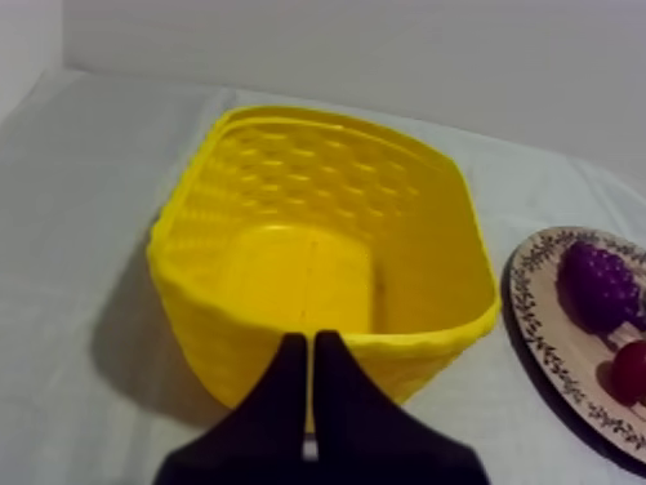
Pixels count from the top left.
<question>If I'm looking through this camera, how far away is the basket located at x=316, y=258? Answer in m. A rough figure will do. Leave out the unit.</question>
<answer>0.43</answer>
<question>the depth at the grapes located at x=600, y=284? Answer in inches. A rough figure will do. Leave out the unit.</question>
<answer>16</answer>
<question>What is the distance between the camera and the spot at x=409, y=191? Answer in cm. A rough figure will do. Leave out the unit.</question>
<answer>41</answer>
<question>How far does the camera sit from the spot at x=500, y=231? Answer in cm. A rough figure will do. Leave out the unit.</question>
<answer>52</answer>
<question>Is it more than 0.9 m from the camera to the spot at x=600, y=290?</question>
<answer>no</answer>
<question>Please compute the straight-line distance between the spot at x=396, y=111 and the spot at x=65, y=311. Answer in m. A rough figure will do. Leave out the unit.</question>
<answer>0.52</answer>
